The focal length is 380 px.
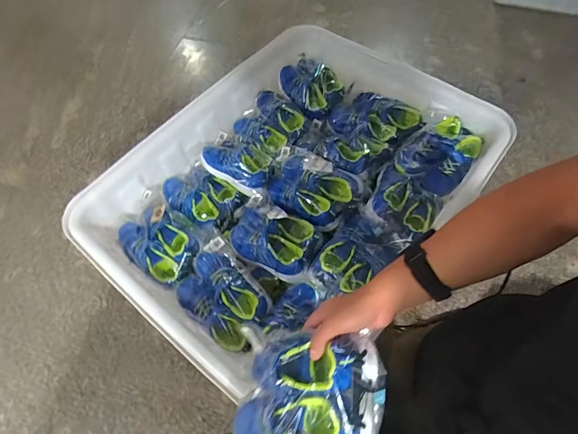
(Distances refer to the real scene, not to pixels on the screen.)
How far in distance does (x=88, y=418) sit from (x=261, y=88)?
1.24 meters

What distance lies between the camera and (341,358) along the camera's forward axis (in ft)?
1.55

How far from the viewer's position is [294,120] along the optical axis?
1121 mm

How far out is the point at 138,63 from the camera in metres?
2.04

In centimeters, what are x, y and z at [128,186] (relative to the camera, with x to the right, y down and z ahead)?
(-42.3, -8.1, 99.8)

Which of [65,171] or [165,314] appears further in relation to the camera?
[65,171]

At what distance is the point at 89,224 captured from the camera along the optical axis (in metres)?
0.95

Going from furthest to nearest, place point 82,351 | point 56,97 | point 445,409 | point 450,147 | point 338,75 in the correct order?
point 56,97 > point 82,351 > point 338,75 > point 450,147 > point 445,409

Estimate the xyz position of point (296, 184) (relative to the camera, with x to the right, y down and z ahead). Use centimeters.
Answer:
(2.0, -8.5, 98.5)

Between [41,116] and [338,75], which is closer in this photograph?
[338,75]

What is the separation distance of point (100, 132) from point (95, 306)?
0.89m

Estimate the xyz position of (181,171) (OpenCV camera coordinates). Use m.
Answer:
(-0.314, -0.132, 1.108)

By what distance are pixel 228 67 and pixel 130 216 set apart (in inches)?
59.30

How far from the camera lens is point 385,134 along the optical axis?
1098mm

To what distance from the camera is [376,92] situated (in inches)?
45.49

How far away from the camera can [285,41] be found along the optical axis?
1196 millimetres

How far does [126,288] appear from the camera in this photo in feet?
2.68

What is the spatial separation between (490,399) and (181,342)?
1.906 feet

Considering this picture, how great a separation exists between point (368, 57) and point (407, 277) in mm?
869

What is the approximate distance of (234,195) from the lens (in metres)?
1.04

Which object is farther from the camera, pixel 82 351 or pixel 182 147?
pixel 82 351

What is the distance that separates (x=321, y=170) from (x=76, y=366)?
1139 millimetres

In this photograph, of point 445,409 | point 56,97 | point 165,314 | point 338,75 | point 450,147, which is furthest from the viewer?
point 56,97
